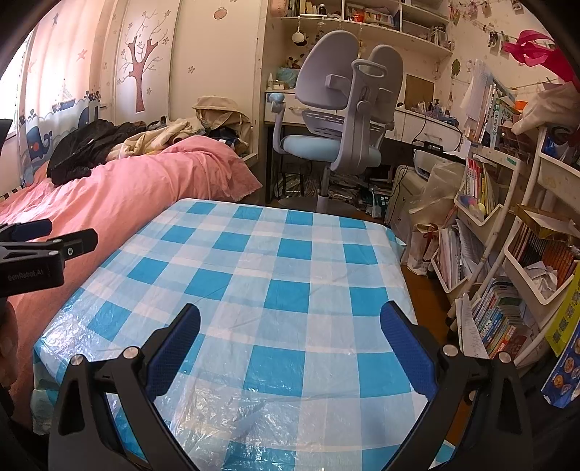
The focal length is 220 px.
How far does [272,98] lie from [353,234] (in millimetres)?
633

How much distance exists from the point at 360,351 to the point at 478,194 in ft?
2.70

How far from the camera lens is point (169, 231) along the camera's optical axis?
397 mm

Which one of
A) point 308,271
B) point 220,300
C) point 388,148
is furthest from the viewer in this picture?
point 388,148

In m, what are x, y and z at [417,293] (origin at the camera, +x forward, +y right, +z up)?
(0.888, 0.585, -0.228)

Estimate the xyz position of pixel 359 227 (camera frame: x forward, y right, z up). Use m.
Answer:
(0.454, 0.147, 0.035)

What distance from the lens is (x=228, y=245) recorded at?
378 mm

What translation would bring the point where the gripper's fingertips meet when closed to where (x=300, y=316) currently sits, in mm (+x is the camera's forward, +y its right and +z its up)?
(135, 12, -52)

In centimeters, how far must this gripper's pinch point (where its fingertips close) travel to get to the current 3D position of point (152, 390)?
9.1

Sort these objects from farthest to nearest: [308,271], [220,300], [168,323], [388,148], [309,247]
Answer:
1. [388,148]
2. [309,247]
3. [308,271]
4. [220,300]
5. [168,323]

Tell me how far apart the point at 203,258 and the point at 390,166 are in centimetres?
158.4

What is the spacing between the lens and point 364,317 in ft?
0.86

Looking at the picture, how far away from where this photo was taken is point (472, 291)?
60.9 cm

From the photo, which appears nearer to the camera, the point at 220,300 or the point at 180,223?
the point at 220,300

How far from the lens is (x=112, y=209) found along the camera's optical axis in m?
0.36

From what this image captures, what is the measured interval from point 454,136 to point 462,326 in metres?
1.14

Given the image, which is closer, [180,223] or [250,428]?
[250,428]

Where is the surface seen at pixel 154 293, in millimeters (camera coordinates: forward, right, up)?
(267, -189, -69)

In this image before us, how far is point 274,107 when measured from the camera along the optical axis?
28.20 inches

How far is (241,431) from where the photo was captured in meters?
0.14

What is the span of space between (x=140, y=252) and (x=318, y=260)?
1.028 feet

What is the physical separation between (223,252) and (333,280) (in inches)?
7.22

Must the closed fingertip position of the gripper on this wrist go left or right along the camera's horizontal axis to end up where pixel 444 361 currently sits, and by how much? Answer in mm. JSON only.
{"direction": "right", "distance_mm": 54}

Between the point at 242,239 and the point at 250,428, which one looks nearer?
the point at 250,428

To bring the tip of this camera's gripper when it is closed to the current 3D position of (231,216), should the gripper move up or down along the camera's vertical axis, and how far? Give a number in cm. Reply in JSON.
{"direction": "up", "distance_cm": 9.5}

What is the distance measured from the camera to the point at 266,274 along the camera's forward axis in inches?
12.76

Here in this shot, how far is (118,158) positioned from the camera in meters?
0.71
